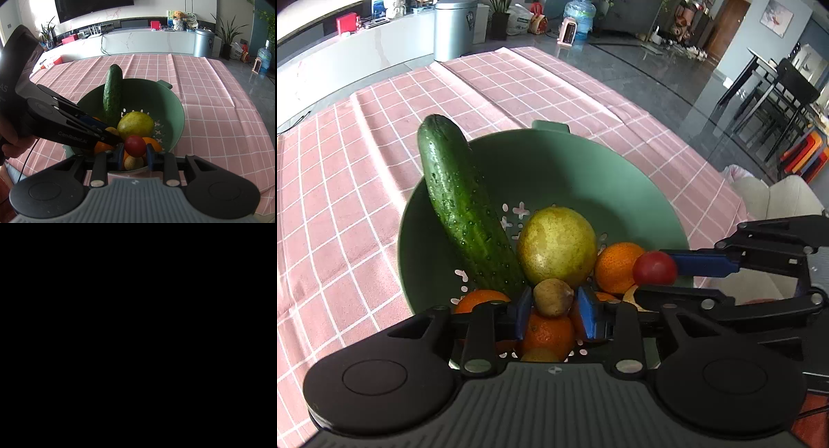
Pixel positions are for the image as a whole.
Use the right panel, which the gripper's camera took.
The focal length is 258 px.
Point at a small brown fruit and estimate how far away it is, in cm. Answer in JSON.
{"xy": [553, 299], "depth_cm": 15.2}
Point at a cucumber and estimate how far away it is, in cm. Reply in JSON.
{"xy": [459, 203], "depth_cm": 14.1}
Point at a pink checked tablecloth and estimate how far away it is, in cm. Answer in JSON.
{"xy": [363, 224], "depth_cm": 20.2}
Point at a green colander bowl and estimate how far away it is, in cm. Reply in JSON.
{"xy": [570, 172], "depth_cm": 22.9}
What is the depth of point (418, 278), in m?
0.13
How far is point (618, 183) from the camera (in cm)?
21.8
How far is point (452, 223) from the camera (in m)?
0.14
